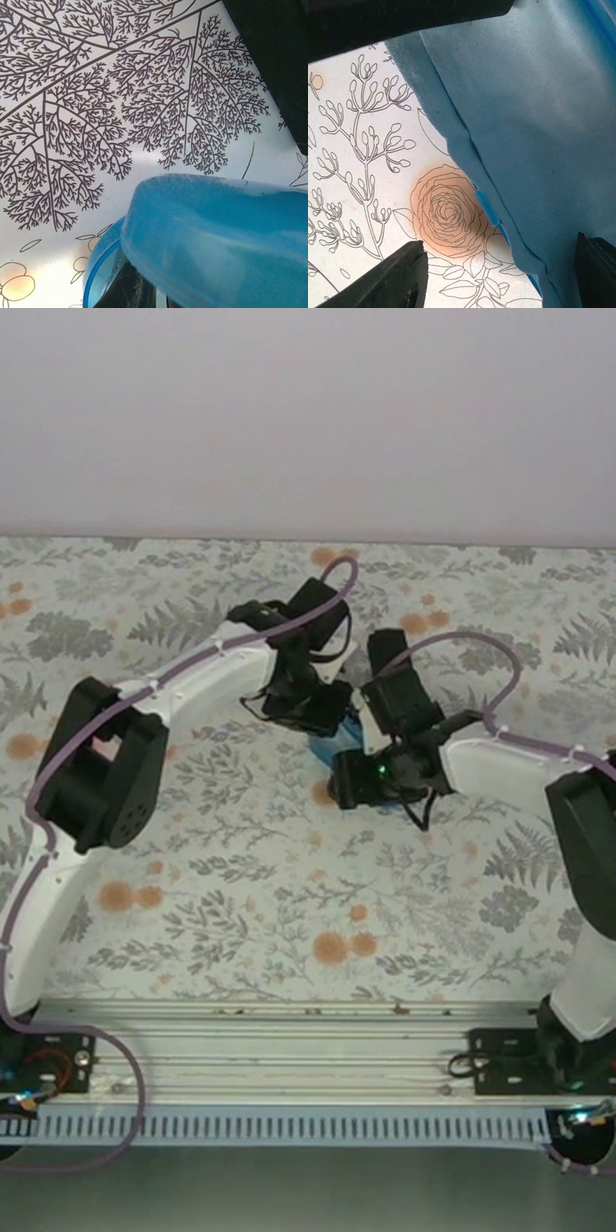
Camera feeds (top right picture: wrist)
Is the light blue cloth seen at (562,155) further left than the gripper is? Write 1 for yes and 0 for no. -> 0
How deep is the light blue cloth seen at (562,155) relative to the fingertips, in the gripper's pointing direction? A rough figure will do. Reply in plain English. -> To be level with the light blue cloth seen at (562,155), the gripper must still advance 2 cm.
